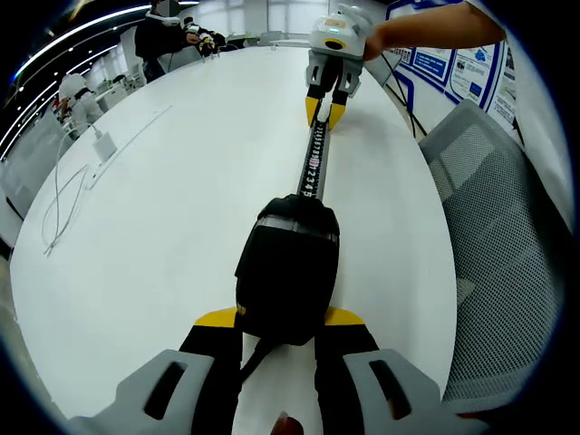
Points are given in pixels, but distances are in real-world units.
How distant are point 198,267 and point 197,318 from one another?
46 millimetres

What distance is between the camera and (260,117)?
0.304m

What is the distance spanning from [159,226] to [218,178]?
0.089 meters

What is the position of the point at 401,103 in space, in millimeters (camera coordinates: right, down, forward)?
(2021, -2020, 2430)

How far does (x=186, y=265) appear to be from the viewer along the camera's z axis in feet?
0.517

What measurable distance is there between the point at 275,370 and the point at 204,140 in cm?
30.5

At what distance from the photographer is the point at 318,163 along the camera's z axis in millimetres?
224

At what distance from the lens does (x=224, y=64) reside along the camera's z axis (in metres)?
0.661

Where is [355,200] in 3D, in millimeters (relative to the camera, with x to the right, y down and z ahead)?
(79, -21, 203)

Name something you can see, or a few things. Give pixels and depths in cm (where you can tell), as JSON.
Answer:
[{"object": "black case", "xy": [288, 266], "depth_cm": 7.4}, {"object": "grey mesh chair", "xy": [507, 236]}]

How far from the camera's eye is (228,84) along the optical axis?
17.13 inches

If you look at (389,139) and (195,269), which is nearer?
(195,269)

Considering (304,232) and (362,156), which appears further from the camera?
(362,156)

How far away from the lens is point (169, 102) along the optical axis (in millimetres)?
395

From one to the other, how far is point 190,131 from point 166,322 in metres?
0.297

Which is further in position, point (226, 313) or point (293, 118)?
point (293, 118)

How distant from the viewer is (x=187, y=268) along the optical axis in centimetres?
15.6

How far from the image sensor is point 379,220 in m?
0.189
